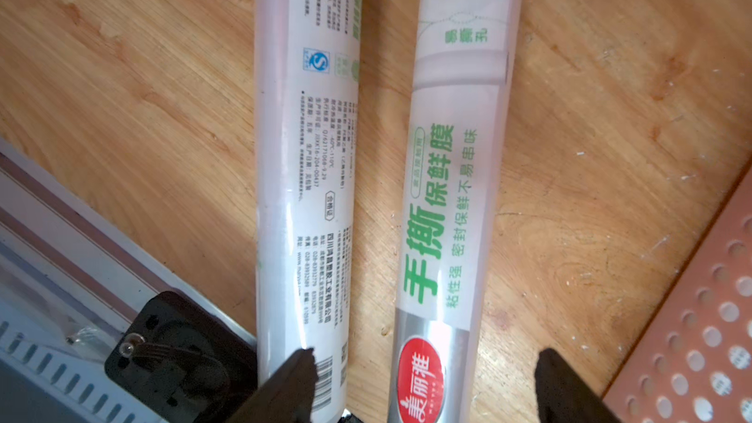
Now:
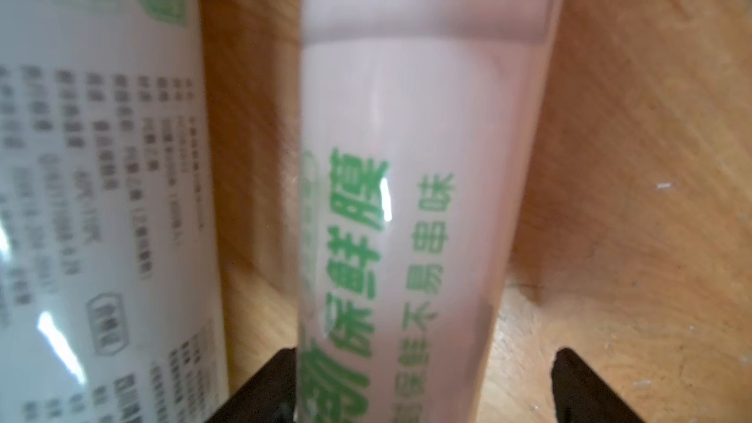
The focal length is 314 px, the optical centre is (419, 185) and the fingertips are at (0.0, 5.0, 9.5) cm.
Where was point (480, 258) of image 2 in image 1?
[486, 164]
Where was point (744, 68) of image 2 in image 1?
[610, 92]
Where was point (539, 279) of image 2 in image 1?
[520, 209]
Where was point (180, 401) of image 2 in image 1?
[343, 258]
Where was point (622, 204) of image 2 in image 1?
[560, 164]
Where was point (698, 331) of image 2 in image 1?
[613, 239]
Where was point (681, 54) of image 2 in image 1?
[578, 87]
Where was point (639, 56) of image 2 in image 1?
[558, 88]
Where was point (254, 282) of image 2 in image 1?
[362, 216]
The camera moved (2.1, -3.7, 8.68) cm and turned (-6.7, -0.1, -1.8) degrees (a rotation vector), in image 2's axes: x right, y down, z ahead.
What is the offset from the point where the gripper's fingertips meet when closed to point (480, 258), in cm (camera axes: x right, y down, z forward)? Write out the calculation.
Same point in image 1: (486, 164)
Lens distortion: small
Corrected for the turn = (486, 164) rotated by (6.7, 0.1, 1.8) degrees = (489, 129)
Shift in y = 129 - 258 = -129 px
Pixels from centre = 129 - 185 = -56 px
Depth = (focal length * move down - pixels from centre * move ahead) / shift = (314 * (-3.7) - (-56) * 8.68) / (-129) = (-1161.8 - (-486.08)) / (-129) = -675.72 / (-129) = 5.2 cm
Right of the camera = (x - centre x) * depth / focal length = (480 - 419) * 5.2 / 314 = 1.0 cm
Down from the camera = (y - centre y) * depth / focal length = (258 - 185) * 5.2 / 314 = 1.2 cm
Offset = (right, down, depth) - fingertips = (1.0, 1.2, 5.2) - (0.0, 5.0, 9.5) = (1.0, -3.8, -4.3) cm
Between the fingers? no
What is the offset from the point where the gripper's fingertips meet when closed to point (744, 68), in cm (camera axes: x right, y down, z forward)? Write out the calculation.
Same point in image 1: (610, 92)
Lens distortion: small
Corrected for the turn = (610, 92) rotated by (6.7, 0.1, 1.8) degrees = (622, 57)
Shift in x = 622 - 744 = -122 px
Pixels from centre = 622 - 419 = 203 px
Depth = (focal length * move right - pixels from centre * move ahead) / shift = (314 * 2.1 - 203 * 8.68) / (-122) = (659.4 - 1762.04) / (-122) = -1102.64 / (-122) = 9.0 cm
Right of the camera ~ 9.4 cm
Down from the camera ~ -3.2 cm
Offset = (right, down, depth) - fingertips = (9.4, -3.2, 9.0) - (0.0, 5.0, 9.5) = (9.4, -8.2, -0.5) cm
Between the fingers? no
